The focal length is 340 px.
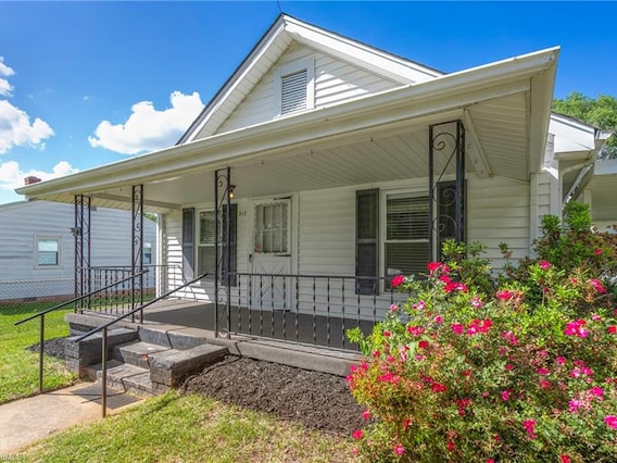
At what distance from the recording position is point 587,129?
4182 mm

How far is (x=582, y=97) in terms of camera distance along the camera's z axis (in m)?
26.1

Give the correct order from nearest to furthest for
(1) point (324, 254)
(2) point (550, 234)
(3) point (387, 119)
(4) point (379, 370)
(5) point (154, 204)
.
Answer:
(4) point (379, 370) < (3) point (387, 119) < (2) point (550, 234) < (1) point (324, 254) < (5) point (154, 204)

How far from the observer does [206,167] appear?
432 cm

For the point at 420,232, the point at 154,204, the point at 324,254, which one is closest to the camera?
the point at 420,232

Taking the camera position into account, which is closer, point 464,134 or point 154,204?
point 464,134

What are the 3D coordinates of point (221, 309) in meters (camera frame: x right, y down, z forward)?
(-1.72, 1.53, 6.82)

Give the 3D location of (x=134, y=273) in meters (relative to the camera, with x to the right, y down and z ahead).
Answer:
(-2.76, 0.66, 5.56)

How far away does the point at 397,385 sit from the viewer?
1.92 meters

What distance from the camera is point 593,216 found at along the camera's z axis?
10.2 metres

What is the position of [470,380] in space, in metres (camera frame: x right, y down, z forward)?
(0.95, 0.87, 1.95)

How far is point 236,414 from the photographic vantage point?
3.22 meters

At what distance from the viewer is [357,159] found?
14.0 ft

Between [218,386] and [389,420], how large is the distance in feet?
7.30

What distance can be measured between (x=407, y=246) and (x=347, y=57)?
3403 mm

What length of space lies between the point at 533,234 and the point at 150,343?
5.48m

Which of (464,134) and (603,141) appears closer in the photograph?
(464,134)

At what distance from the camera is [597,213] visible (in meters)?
9.49

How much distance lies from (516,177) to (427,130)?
218 cm

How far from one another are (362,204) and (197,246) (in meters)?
4.21

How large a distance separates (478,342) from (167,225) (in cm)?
825

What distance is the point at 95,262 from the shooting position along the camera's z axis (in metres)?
14.7
